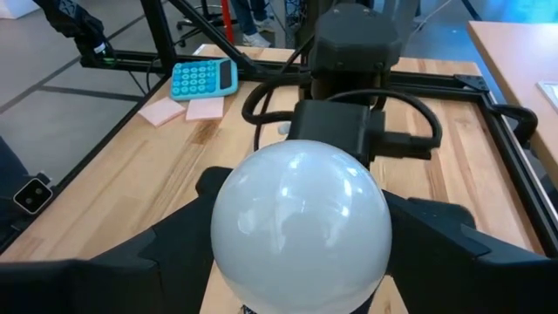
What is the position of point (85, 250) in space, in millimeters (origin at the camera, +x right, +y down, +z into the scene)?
(-273, 135, 398)

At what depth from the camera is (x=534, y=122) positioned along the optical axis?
0.54 metres

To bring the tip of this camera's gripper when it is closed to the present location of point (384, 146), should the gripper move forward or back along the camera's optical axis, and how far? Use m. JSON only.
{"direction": "forward", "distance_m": 0.056}

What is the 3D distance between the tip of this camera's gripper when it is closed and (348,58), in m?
0.12

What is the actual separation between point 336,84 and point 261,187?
15.2cm

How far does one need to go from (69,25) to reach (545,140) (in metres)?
1.10

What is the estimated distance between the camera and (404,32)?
1.89 metres

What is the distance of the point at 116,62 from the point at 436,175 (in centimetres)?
86.2

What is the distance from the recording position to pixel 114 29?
10.649ft

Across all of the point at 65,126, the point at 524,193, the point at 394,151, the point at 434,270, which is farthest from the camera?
the point at 65,126

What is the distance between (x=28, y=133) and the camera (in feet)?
6.76

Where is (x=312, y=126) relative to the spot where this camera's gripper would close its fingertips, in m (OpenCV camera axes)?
(0.010, -0.036, 0.060)

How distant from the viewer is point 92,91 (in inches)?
96.23

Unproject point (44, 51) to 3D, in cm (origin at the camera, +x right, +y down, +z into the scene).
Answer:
(-252.2, -112.4, 304.3)

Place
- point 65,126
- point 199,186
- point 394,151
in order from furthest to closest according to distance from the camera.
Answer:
point 65,126, point 199,186, point 394,151

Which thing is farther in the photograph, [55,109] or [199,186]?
[55,109]

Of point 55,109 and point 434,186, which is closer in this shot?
point 434,186

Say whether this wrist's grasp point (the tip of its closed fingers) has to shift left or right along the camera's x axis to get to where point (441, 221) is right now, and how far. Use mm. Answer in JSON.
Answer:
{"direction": "right", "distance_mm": 34}

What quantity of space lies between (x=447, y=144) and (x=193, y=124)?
20.11 inches

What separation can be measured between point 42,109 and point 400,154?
2.91m

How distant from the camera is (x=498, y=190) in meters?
0.45

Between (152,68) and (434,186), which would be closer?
(434,186)

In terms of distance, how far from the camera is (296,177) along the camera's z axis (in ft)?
0.26

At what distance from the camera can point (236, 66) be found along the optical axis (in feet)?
2.29

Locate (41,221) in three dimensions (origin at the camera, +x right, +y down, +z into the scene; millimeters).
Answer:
(-368, 102, 437)

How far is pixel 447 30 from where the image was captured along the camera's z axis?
114.18 inches

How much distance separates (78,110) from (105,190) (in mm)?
2230
